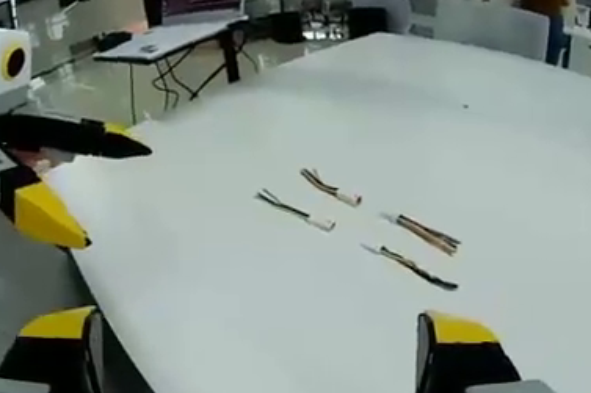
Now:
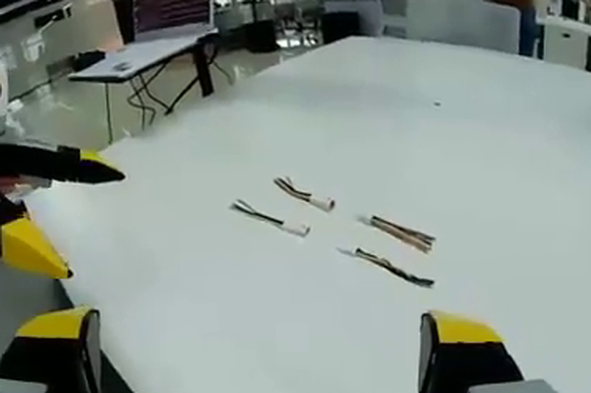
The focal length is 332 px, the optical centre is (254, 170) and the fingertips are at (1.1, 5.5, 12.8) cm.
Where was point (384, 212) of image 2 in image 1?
[411, 212]
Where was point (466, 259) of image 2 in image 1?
[487, 260]
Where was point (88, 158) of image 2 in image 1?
[113, 132]
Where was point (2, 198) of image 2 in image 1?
[19, 163]
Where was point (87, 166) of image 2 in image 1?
[111, 140]
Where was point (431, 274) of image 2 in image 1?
[455, 278]
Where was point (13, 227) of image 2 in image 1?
[29, 192]
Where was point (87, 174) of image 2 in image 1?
[110, 149]
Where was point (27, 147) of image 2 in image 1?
[49, 119]
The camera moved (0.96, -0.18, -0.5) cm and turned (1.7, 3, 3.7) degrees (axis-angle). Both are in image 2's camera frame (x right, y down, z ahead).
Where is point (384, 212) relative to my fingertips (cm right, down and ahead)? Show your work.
Match in image 1: (411, 212)
Lens distortion: too large to triangulate
Depth by eye ≈ 32.1 cm
Right of the camera ≈ 13.3 cm
Down from the camera ≈ 4.2 cm
From the fingertips = (right, down, depth) − fingertips = (13.3, 4.2, 32.1) − (1.1, 5.5, 12.8) = (12.2, -1.3, 19.3) cm
Between the fingers? no
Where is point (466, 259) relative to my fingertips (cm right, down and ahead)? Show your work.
Match in image 1: (487, 260)
Lens distortion: too large to triangulate
Depth by eye ≈ 24.4 cm
Right of the camera ≈ 18.8 cm
Down from the camera ≈ 7.9 cm
From the fingertips = (right, down, depth) − fingertips = (18.8, 7.9, 24.4) − (1.1, 5.5, 12.8) = (17.7, 2.4, 11.6) cm
Between the fingers? no
